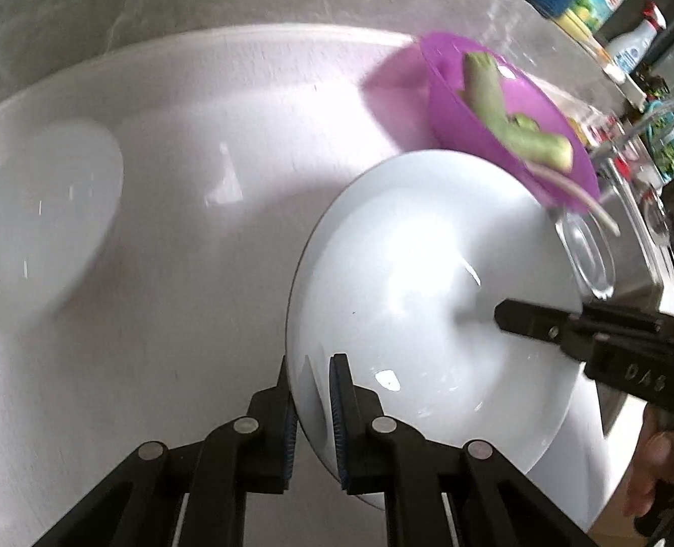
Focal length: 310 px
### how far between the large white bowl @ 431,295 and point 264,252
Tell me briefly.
Around 10.2 cm.

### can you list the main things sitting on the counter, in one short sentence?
there are white dishes, a purple bowl with green vegetable-looking pieces in it, and some bottles and clutter at the back.

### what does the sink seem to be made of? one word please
metal

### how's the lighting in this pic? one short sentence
it's pretty bright, with some glare bouncing off the shiny surfaces.

